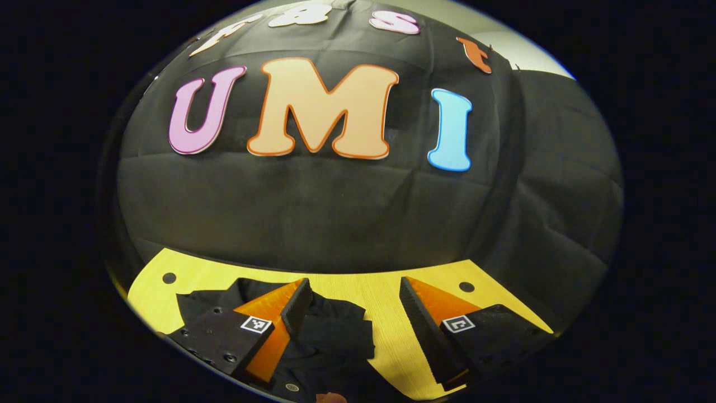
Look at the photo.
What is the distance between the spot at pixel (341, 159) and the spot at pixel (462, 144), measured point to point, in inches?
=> 15.2
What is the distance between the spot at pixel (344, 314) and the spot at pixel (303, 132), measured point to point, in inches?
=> 18.2
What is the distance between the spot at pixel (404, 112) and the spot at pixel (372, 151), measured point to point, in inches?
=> 6.2
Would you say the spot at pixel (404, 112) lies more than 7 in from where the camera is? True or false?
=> True
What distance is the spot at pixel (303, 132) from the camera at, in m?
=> 0.382
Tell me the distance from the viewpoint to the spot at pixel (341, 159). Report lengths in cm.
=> 42.1
